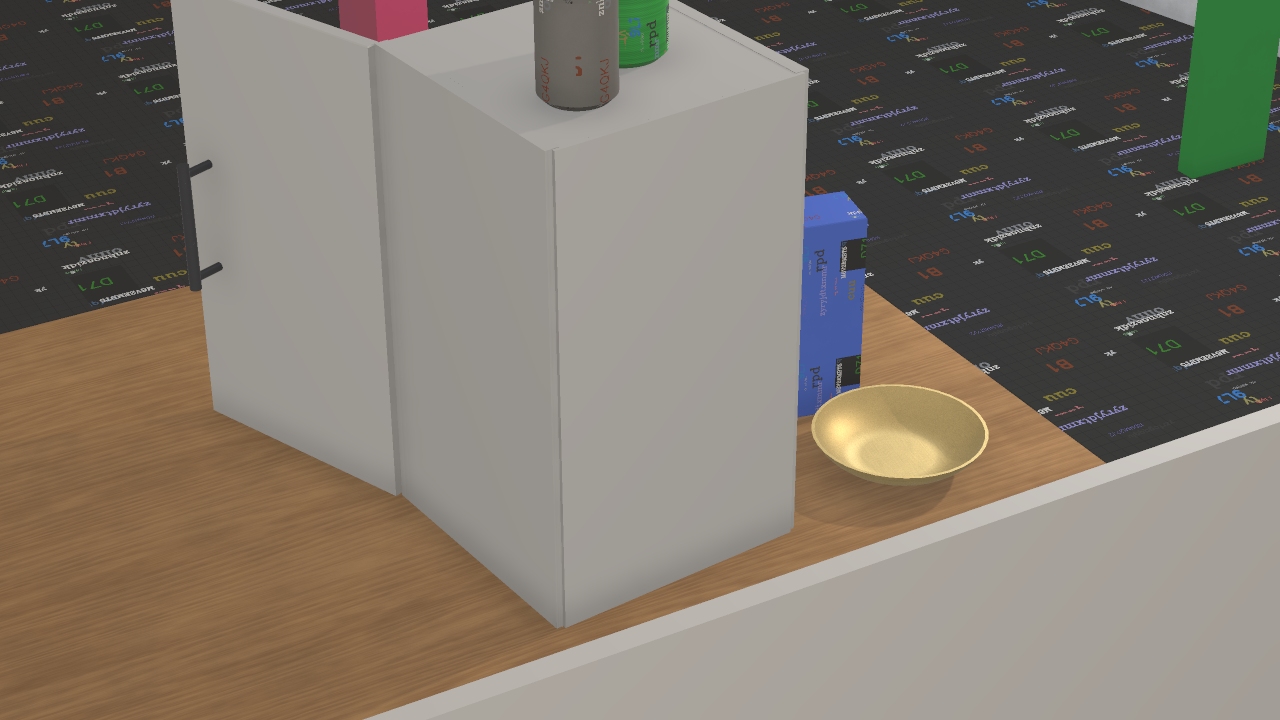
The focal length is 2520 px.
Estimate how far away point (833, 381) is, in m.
2.335
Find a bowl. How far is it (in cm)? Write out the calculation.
Position in the image: (899, 434)
Edge pixels: (813, 435), (987, 435)
Apparent span = 987 - 813 = 174 px
Physical span ~ 15.7 cm
Distance from the camera = focal length * physical span / apparent span = 2520 * 15.7 / 174 = 227.4 cm
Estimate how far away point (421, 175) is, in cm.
201.6
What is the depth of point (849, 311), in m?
2.301
